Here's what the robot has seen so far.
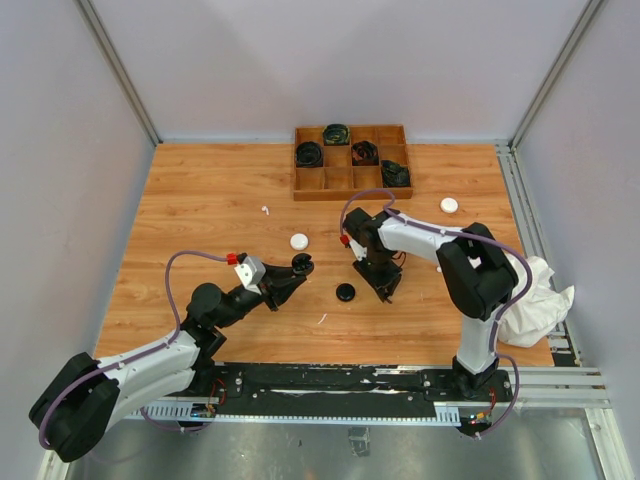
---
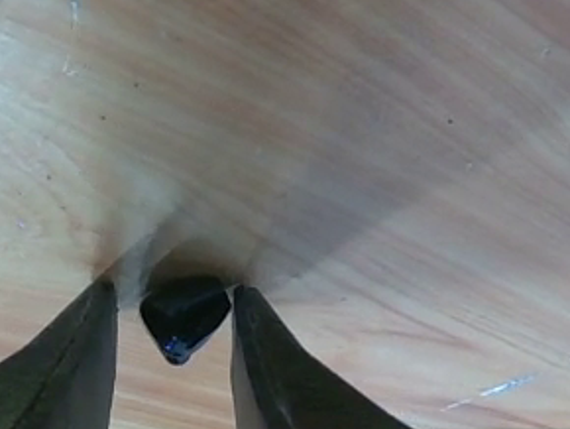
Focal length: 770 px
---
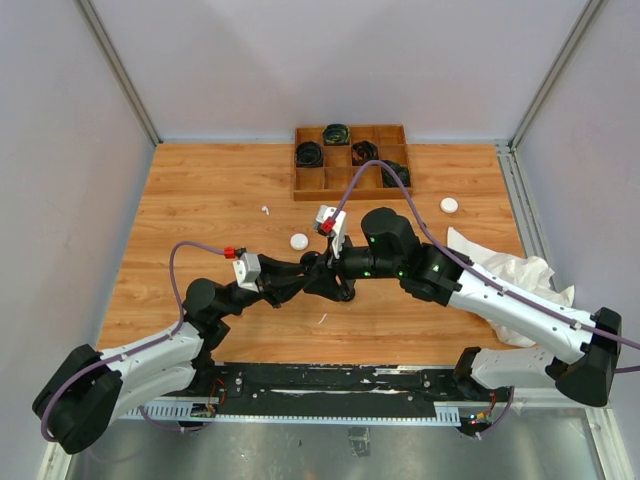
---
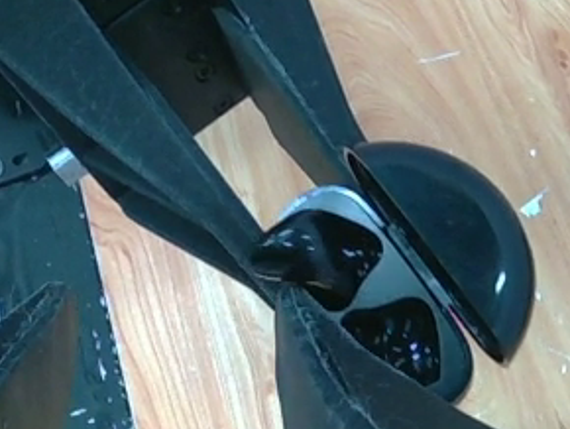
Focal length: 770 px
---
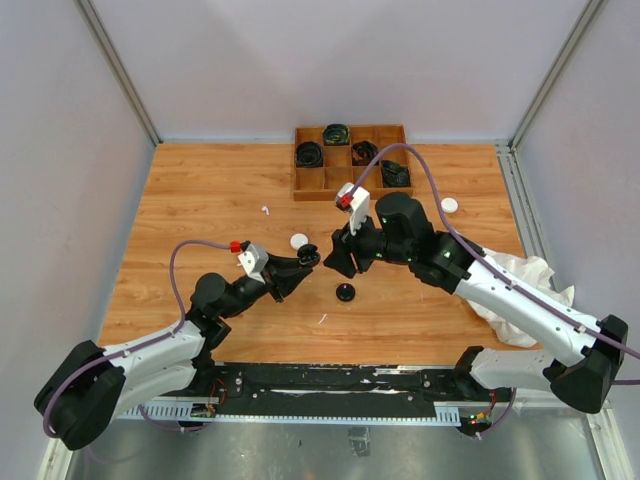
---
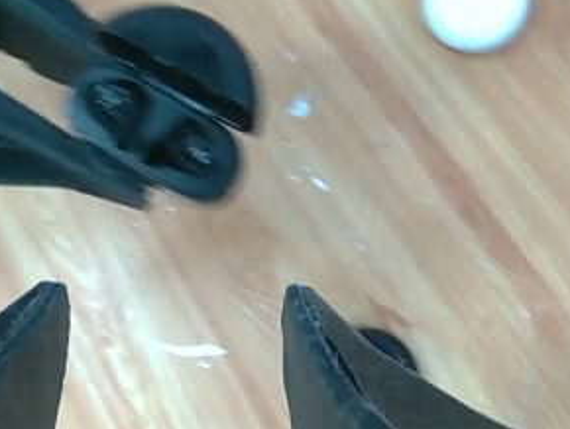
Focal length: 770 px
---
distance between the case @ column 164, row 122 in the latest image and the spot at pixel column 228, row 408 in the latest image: 23.0 cm
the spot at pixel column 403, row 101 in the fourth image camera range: 41.7 cm
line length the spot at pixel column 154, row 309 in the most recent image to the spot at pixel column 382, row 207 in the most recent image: 12.7 cm
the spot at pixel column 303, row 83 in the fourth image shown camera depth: 15.9 cm
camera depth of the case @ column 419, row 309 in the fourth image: 14.1 cm
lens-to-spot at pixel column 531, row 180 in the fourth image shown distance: 39.7 cm
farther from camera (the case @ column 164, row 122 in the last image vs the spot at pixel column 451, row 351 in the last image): The spot at pixel column 451, row 351 in the last image
